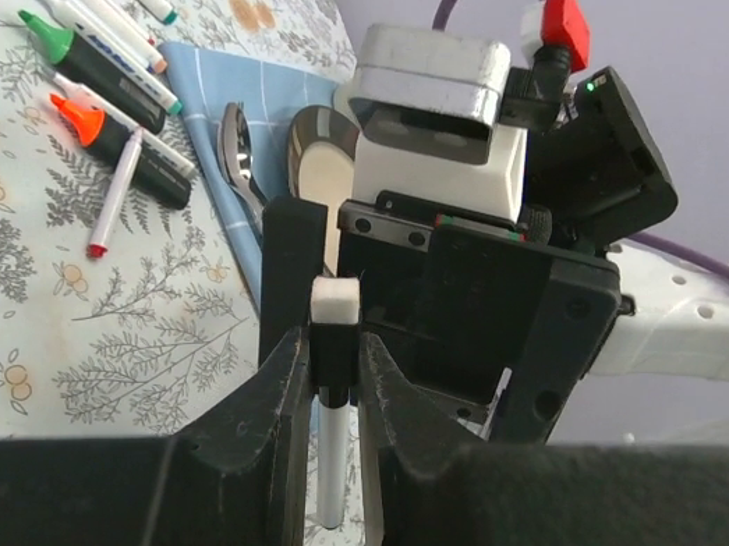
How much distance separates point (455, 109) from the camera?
146mm

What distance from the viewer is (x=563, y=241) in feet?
0.810

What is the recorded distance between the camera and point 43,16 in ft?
1.013

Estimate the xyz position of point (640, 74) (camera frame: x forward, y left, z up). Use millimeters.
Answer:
(649, -321, 231)

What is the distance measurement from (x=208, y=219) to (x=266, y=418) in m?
0.318

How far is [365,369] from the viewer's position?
4.44 inches

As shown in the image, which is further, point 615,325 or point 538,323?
point 615,325

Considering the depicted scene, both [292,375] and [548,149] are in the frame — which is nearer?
[292,375]

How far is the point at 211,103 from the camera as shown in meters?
0.412

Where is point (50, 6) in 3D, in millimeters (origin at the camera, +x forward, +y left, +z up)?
(311, 184, 157)

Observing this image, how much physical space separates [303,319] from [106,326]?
154mm

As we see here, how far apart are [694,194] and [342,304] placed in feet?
2.154

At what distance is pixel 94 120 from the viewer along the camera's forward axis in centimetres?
30.2

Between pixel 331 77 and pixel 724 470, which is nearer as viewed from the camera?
pixel 724 470

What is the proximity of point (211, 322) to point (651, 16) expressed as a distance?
1.982 feet

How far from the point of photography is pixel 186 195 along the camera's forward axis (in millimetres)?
354

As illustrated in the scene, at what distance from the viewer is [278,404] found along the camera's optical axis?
0.092m

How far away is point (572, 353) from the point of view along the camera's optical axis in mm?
170

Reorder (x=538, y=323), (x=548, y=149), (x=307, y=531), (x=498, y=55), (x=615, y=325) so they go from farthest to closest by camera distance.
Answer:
(x=307, y=531) → (x=615, y=325) → (x=548, y=149) → (x=538, y=323) → (x=498, y=55)

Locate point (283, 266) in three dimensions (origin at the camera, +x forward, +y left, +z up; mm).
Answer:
(187, 28, 2)

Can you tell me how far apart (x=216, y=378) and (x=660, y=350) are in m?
0.258

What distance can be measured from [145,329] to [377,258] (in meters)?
0.168

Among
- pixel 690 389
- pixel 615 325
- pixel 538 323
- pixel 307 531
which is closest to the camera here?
pixel 538 323
